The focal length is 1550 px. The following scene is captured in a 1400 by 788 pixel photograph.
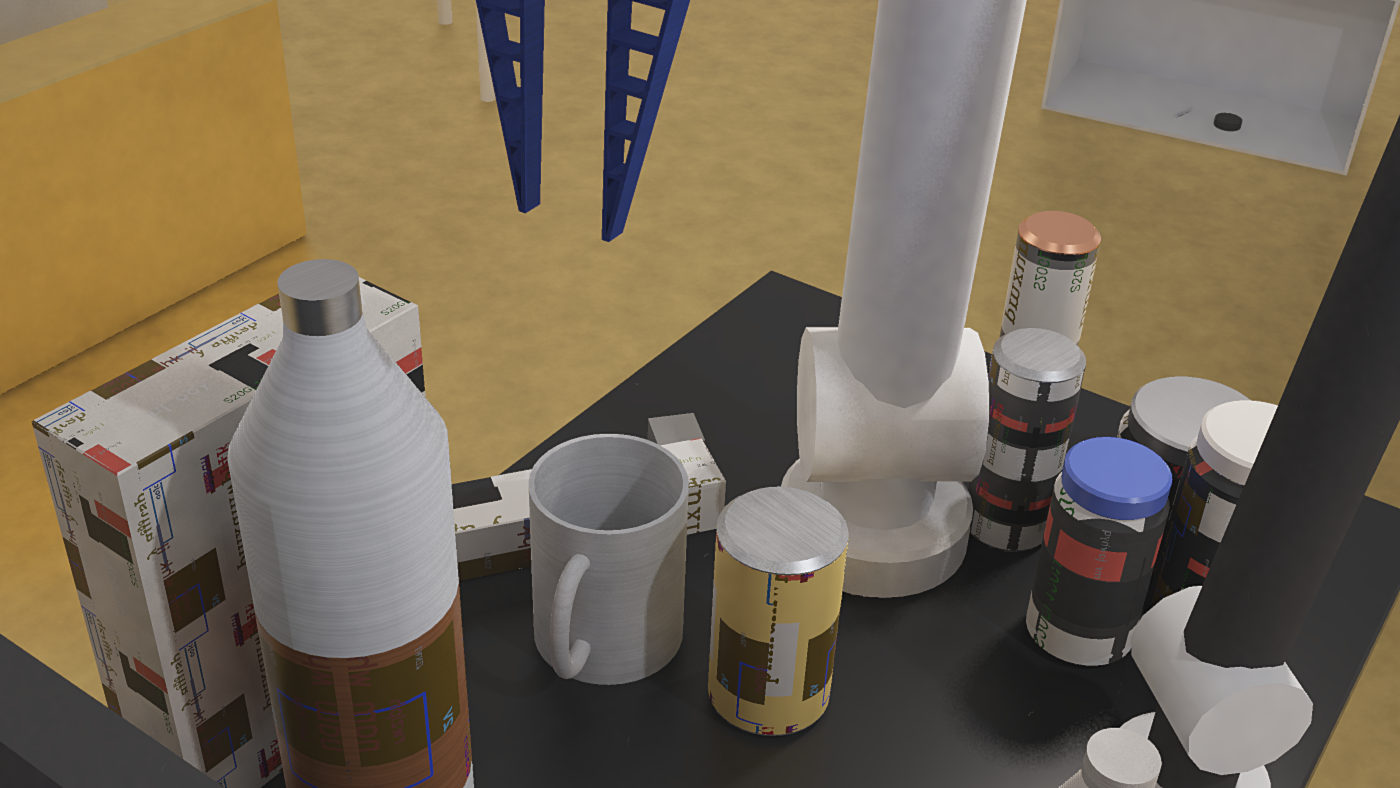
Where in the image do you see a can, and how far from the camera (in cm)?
(775,609), 76.0 cm

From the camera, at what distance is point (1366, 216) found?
1.937 ft

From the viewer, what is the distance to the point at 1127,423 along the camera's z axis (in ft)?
3.023

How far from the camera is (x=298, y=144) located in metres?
2.680

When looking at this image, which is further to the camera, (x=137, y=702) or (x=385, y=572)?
(x=137, y=702)

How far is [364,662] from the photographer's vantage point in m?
0.642

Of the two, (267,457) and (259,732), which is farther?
(259,732)

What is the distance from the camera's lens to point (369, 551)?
0.610m

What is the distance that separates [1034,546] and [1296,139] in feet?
7.059

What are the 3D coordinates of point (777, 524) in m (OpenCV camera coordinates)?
(0.039, 0.065, 0.770)

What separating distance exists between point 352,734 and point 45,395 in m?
1.576

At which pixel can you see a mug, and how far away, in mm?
(608, 566), 793 mm

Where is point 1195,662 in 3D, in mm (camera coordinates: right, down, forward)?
(227, 123, 708)

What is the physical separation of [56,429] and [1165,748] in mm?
525

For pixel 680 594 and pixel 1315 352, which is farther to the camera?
pixel 680 594

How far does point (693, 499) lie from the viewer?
93.2cm

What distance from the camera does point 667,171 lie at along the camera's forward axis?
2647mm

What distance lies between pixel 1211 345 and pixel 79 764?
6.973 ft

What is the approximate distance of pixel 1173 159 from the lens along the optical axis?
2.752m
